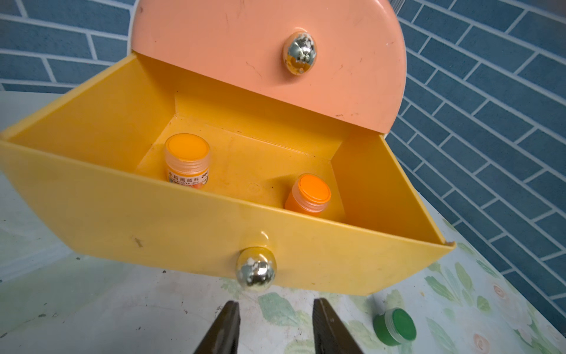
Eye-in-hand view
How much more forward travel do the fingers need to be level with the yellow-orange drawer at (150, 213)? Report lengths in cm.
1.3 centimeters
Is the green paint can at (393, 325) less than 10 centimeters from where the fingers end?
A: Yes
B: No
B
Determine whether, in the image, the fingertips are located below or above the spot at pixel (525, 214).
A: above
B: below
B
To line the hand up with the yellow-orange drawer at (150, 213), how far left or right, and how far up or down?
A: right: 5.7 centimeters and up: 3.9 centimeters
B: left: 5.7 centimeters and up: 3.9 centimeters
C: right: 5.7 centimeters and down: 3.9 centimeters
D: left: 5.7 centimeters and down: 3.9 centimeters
B
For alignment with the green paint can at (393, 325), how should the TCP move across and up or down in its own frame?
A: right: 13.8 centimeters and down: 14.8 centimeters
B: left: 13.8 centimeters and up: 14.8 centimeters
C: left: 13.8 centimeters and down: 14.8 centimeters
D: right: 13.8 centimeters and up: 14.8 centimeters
A
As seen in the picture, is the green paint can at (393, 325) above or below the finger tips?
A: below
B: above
A
